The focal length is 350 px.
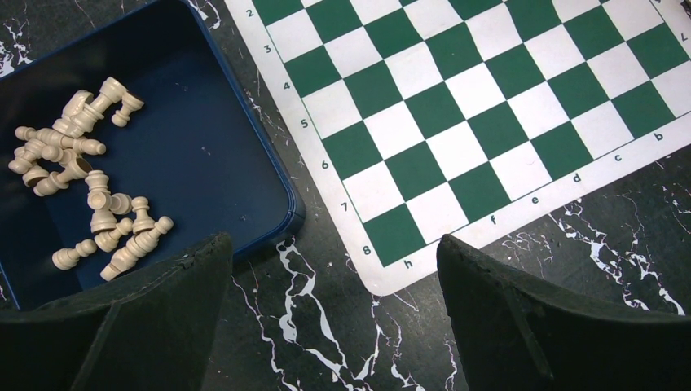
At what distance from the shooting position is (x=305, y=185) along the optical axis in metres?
0.278

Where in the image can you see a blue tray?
(280, 183)

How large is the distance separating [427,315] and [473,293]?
0.551ft

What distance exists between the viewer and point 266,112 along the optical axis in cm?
28.6

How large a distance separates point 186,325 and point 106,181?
8.93 inches

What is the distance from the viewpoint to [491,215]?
0.888 ft

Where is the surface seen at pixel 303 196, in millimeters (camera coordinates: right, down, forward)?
(-28, -2, 277)

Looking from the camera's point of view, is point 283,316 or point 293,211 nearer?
point 293,211

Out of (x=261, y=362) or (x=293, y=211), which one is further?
(x=261, y=362)

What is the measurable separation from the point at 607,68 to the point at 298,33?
254 mm

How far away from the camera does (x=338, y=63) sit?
0.289m

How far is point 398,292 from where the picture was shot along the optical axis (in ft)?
0.874

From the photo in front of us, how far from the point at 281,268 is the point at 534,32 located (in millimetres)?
281

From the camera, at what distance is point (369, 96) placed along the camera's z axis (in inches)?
11.20

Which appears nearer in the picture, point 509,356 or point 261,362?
point 509,356

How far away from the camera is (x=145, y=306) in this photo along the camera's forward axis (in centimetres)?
8.2

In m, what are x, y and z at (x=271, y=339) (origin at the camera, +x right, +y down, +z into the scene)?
(-0.051, 0.106, 0.265)

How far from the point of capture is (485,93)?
0.282 metres
